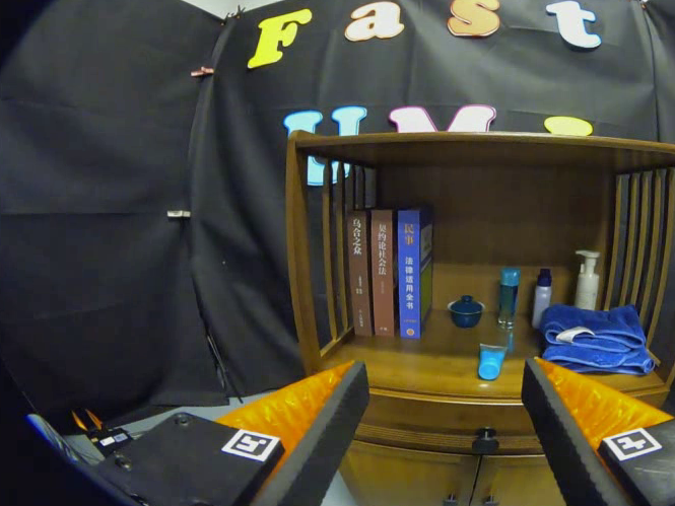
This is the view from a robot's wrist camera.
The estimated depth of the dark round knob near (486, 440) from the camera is 37.8 cm.
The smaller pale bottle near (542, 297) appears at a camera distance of 56.0 cm.
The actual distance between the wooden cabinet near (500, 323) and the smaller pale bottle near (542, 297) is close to 11.4 cm.
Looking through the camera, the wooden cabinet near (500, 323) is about 62.5 cm away.
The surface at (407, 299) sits 61.7 cm from the camera.
